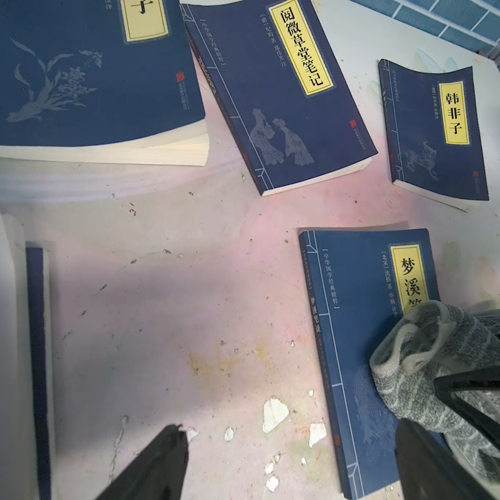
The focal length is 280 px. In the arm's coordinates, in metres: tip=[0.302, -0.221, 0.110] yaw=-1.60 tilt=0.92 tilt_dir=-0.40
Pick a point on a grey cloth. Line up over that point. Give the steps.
Grey cloth: at (443, 341)
Going straight down, the gripper lands at: (224, 407)
Gap right in the image: about 0.143 m
Gap up in the image: about 0.039 m
Image right, in the arm's axes = (cos(yaw), sin(yaw)) = (cos(-1.60), sin(-1.60)) = (-0.029, -1.000)
Image up, in the arm's axes = (-sin(yaw), cos(yaw)) = (1.000, -0.029)
Move = gap right * image right + gap up * image up = 0.143 * (-0.029, -1.000) + 0.039 * (1.000, -0.029) = (0.035, -0.144) m
New position = tip + move = (0.302, -0.221) + (0.035, -0.144) = (0.337, -0.365) m
Distance to move = sqrt(0.035^2 + (-0.144)^2) = 0.148 m
Lined up to begin with (within 0.02 m)? 0.148 >= 0.02, so no
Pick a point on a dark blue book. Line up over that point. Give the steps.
Dark blue book: at (371, 273)
Going straight down, the gripper lands at: (224, 407)
Gap right in the image: about 0.116 m
Gap up in the image: about 0.096 m
Image right, in the arm's axes = (cos(yaw), sin(yaw)) = (cos(-1.60), sin(-1.60)) = (-0.029, -1.000)
Image up, in the arm's axes = (-sin(yaw), cos(yaw)) = (1.000, -0.029)
Move = gap right * image right + gap up * image up = 0.116 * (-0.029, -1.000) + 0.096 * (1.000, -0.029) = (0.093, -0.119) m
New position = tip + move = (0.302, -0.221) + (0.093, -0.119) = (0.395, -0.340) m
Distance to move = sqrt(0.093^2 + (-0.119)^2) = 0.151 m
Lined up to begin with (within 0.02 m)? 0.151 >= 0.02, so no
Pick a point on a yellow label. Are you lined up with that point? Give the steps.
Yellow label: at (451, 91)
Going straight down, the gripper lands at: (224, 407)
Gap right in the image: about 0.262 m
Gap up in the image: about 0.351 m
Image right, in the arm's axes = (cos(yaw), sin(yaw)) = (cos(-1.60), sin(-1.60)) = (-0.029, -1.000)
Image up, in the arm's axes = (-sin(yaw), cos(yaw)) = (1.000, -0.029)
Move = gap right * image right + gap up * image up = 0.262 * (-0.029, -1.000) + 0.351 * (1.000, -0.029) = (0.343, -0.272) m
New position = tip + move = (0.302, -0.221) + (0.343, -0.272) = (0.645, -0.493) m
Distance to move = sqrt(0.343^2 + (-0.272)^2) = 0.438 m
Lined up (within 0.02 m)? 0.438 >= 0.02, so no
